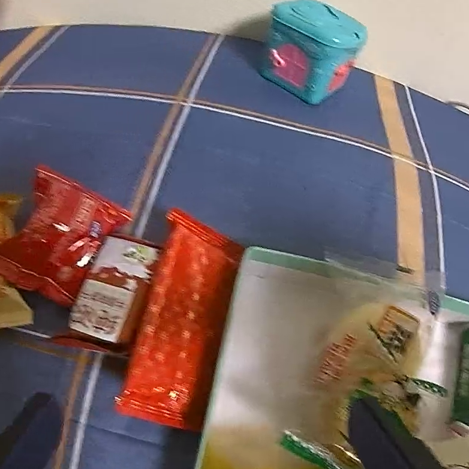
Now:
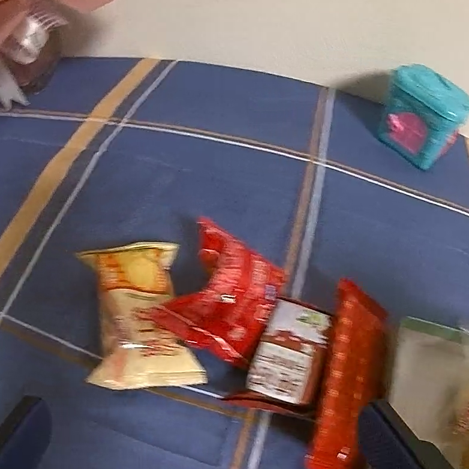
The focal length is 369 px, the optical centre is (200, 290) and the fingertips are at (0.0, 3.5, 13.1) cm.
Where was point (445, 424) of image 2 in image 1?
[309, 372]
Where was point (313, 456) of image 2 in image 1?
[124, 397]
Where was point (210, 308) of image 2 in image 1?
[29, 248]
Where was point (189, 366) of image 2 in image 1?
[17, 307]
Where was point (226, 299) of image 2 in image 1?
[41, 238]
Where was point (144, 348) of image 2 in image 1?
out of view
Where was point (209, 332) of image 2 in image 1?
[36, 273]
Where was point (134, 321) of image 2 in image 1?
out of view
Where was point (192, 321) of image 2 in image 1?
[17, 262]
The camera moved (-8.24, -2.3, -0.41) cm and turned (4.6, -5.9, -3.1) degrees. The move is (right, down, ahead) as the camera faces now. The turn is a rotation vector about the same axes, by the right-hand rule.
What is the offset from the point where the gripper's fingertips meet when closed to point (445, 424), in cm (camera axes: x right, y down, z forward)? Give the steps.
Match in image 1: (309, 372)
Lens distortion: too large to triangulate
Depth by eye: about 20.0 cm
Right of the camera: about 16.9 cm
Down from the camera: about 9.3 cm
Offset = (right, down, depth) - fingertips = (16.9, 9.3, 20.0) - (0.0, 3.5, 13.1) = (16.9, 5.8, 6.9) cm
Between the fingers? no
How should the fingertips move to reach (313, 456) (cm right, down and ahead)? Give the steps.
Match in image 1: (124, 397)
Lens distortion: too large to triangulate
Depth by eye: about 17.5 cm
Right of the camera: about 6.0 cm
Down from the camera: about 8.8 cm
Offset = (right, down, depth) - fingertips = (6.0, 8.8, 17.5) - (0.0, 3.5, 13.1) = (6.0, 5.3, 4.4) cm
Between the fingers? no
